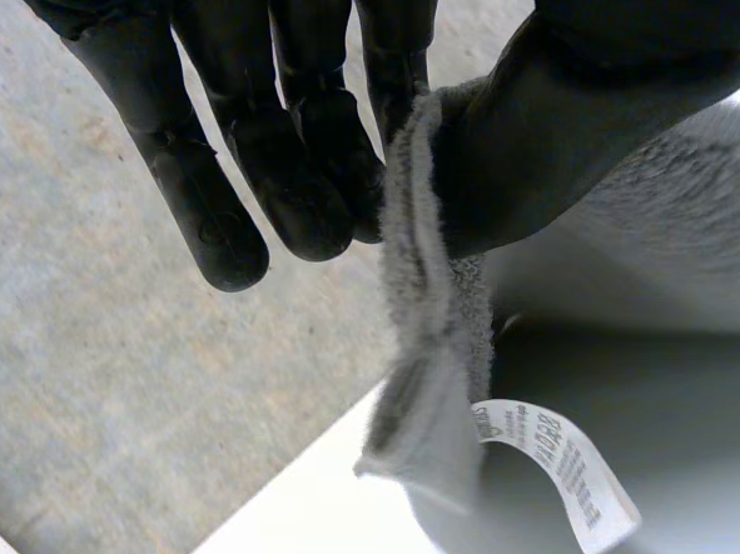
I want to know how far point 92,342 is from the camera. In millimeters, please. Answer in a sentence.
The camera sees point 92,342 at a depth of 514 mm.
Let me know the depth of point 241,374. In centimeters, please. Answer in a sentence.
The distance between the lens and point 241,374 is 54.6 cm.
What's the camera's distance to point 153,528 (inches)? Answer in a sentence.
Looking through the camera, point 153,528 is about 20.5 in away.
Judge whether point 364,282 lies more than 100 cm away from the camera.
No
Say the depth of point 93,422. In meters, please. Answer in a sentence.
Relative to the camera, point 93,422 sits at a depth of 0.512 m.
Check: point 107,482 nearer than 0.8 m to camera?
Yes
